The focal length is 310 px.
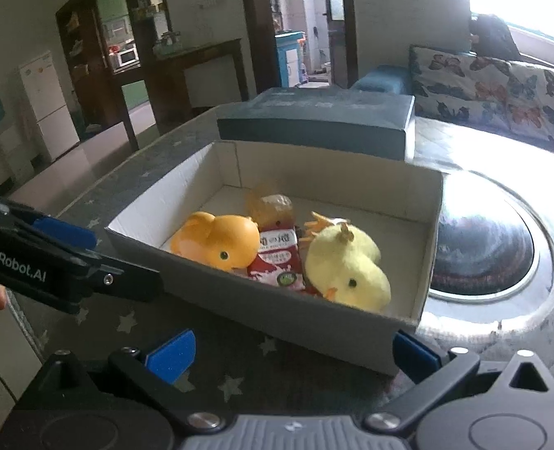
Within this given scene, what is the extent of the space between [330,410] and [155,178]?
0.457 m

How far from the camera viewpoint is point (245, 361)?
0.202m

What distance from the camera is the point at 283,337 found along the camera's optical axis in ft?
0.694

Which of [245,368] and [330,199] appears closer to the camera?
[245,368]

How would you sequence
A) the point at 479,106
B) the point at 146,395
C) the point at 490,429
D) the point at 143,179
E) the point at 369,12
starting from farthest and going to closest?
1. the point at 369,12
2. the point at 479,106
3. the point at 143,179
4. the point at 146,395
5. the point at 490,429

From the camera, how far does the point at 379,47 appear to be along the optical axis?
1.676 meters

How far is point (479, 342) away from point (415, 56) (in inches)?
69.17

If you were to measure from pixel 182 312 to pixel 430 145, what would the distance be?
46.9cm

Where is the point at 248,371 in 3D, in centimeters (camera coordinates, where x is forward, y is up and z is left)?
(19.4, -10.1, 2.1)

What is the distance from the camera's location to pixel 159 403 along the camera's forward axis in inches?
2.33

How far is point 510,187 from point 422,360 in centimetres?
39.3

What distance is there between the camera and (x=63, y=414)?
0.047 metres

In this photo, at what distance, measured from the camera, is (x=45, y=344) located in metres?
0.228

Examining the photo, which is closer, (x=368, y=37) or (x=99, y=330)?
(x=99, y=330)

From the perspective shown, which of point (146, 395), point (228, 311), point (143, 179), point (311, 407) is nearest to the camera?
point (146, 395)

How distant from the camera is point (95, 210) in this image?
44.5 cm

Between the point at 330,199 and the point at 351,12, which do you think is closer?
the point at 330,199

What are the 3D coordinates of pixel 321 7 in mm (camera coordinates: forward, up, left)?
(2384, 2109, -379)

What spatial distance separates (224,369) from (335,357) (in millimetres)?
79

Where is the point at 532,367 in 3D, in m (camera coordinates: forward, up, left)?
(0.059, -0.040, -0.075)

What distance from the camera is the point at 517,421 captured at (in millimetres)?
39

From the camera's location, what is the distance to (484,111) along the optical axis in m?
1.294

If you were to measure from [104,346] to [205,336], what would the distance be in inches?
3.84
